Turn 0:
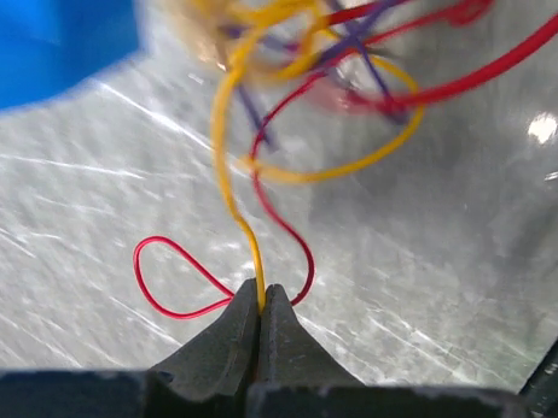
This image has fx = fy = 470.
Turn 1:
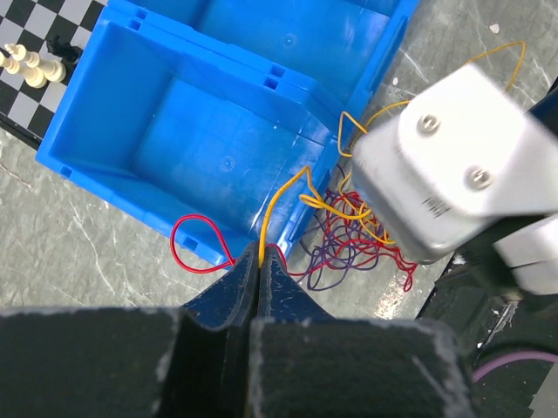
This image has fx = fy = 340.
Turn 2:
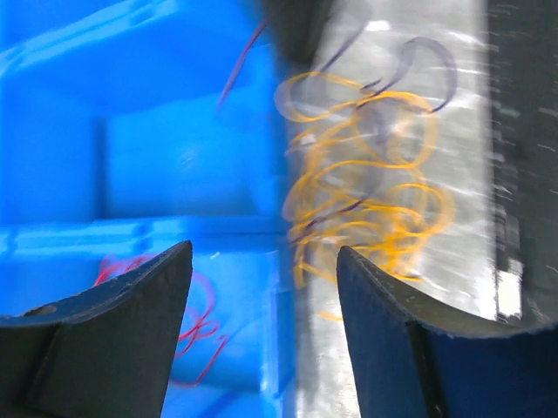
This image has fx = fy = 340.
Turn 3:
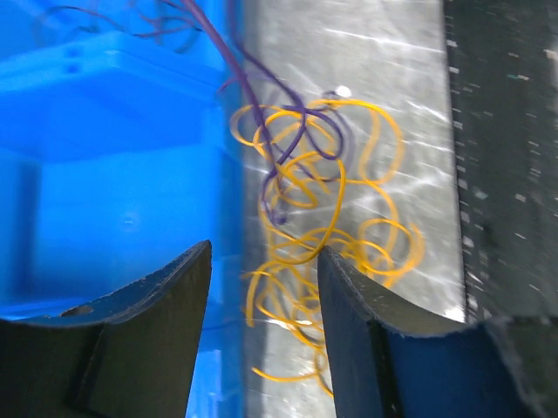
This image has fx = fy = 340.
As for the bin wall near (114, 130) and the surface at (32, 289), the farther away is the surface at (32, 289).
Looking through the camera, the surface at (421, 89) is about 24.5 cm away.
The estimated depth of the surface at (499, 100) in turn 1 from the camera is 8.9 cm.
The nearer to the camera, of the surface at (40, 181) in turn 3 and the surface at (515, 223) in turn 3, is the surface at (515, 223) in turn 3.
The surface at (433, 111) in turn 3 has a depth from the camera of 24.0 cm.
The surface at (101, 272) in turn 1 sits 41.5 cm from the camera.
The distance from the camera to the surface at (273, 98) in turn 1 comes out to 28.0 cm.
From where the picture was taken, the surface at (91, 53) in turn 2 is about 25.9 cm away.
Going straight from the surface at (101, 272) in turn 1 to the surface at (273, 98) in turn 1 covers 30.3 cm.
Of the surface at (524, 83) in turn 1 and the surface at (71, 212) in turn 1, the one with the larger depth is the surface at (71, 212) in turn 1.
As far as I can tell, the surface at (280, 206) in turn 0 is 17.5 cm from the camera.
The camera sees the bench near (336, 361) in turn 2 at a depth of 27.4 cm.
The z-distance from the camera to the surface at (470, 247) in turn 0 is 15.5 cm.
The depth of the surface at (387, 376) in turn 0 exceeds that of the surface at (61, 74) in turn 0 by 11.0 cm.
